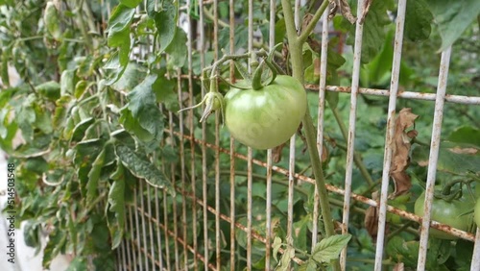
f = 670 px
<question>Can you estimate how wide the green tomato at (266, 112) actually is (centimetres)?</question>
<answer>6.0 centimetres</answer>
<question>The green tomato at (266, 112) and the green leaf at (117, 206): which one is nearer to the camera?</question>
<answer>the green tomato</answer>
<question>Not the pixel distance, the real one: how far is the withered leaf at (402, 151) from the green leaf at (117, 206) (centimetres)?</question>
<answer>41.6 centimetres</answer>
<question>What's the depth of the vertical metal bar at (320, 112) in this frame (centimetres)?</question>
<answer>58.7 centimetres</answer>
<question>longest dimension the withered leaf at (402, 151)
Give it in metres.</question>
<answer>0.071 metres</answer>
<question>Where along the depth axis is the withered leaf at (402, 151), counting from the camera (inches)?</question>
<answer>21.2 inches</answer>
